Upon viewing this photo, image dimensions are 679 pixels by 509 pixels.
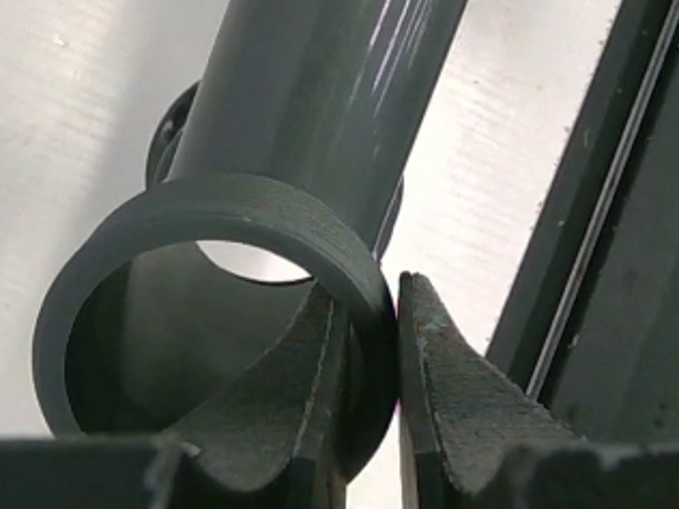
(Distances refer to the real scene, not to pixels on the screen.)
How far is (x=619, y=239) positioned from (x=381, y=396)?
284mm

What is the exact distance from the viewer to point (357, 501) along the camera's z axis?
1.174ft

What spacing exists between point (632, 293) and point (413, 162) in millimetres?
125

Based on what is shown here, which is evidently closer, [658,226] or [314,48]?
[314,48]

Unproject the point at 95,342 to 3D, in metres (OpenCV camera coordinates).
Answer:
(-0.042, 0.015, 0.151)

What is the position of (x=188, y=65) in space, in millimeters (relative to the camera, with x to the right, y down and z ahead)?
(-58, -73, 326)

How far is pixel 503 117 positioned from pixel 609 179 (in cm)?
6.4

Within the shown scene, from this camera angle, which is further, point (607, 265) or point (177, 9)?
point (607, 265)

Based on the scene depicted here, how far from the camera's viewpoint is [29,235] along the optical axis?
1.028 ft

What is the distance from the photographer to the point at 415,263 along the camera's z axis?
358 millimetres

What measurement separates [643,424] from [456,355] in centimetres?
32.3

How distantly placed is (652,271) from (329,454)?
0.346 metres

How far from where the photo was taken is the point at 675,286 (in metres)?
0.395

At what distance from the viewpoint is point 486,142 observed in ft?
1.200

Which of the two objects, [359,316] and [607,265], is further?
[607,265]

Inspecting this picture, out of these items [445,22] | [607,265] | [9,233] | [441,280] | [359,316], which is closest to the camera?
[359,316]

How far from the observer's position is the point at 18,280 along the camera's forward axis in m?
0.314

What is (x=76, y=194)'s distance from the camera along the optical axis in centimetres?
31.7

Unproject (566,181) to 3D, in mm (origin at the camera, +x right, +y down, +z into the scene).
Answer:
(104, -34, 381)

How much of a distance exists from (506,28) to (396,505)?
0.694ft

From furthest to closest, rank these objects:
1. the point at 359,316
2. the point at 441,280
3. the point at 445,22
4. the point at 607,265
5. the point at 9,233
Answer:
the point at 607,265
the point at 441,280
the point at 9,233
the point at 445,22
the point at 359,316

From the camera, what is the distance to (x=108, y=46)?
0.317 m

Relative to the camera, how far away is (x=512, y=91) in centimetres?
36.8
